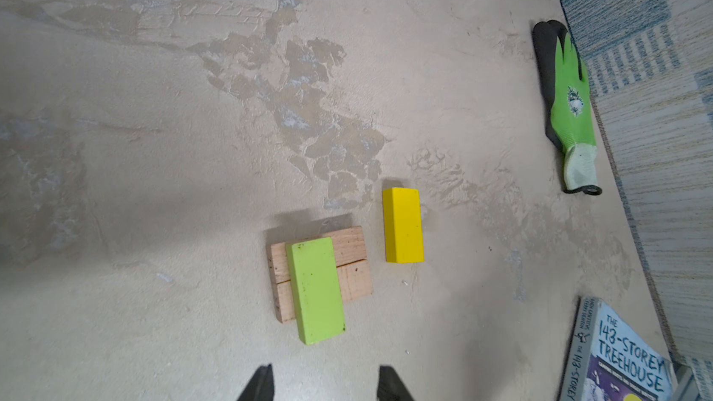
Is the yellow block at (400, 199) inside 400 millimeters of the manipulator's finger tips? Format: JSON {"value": true}
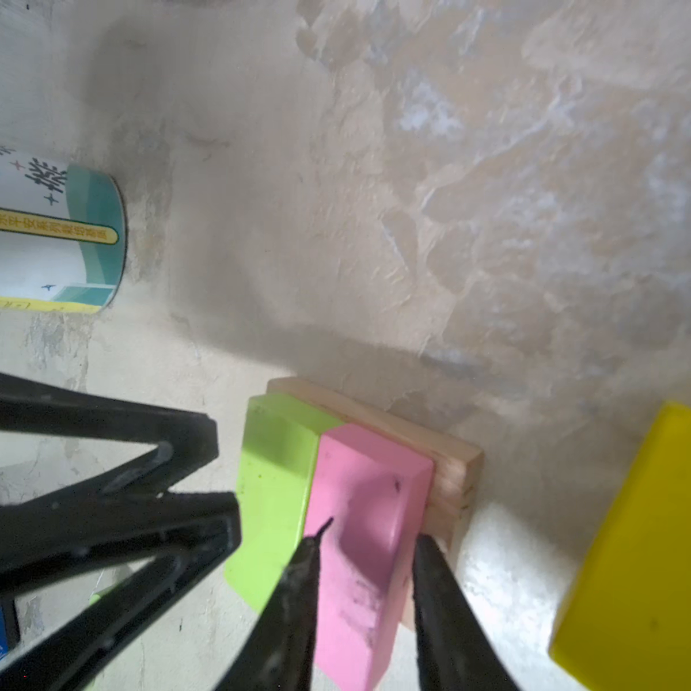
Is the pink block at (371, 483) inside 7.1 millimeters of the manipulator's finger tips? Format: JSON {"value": false}
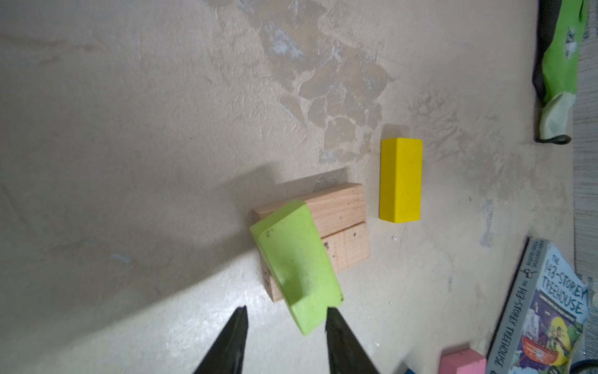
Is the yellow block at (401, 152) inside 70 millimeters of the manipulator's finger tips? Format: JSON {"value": false}
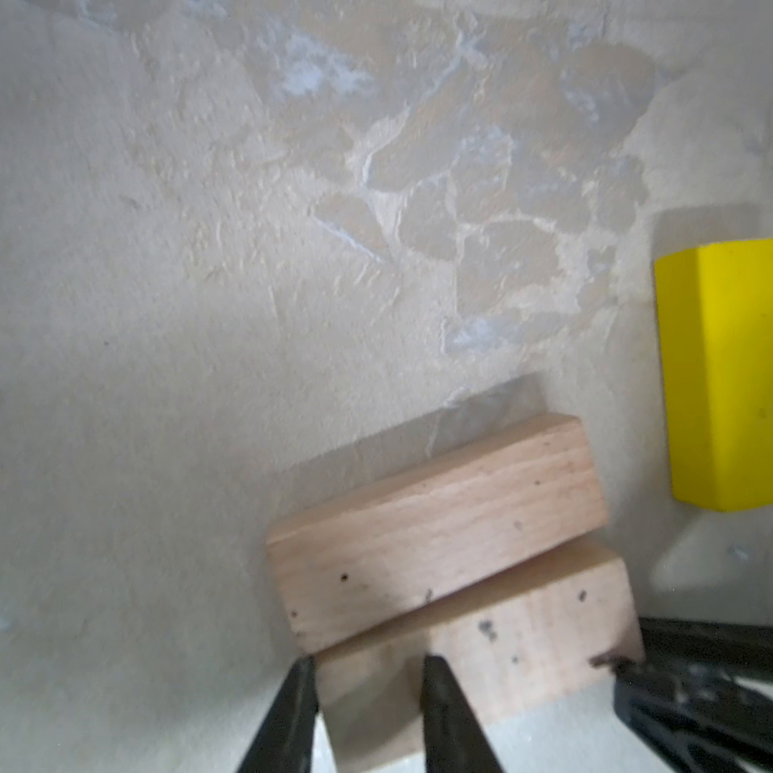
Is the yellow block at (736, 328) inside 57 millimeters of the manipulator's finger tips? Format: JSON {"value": false}
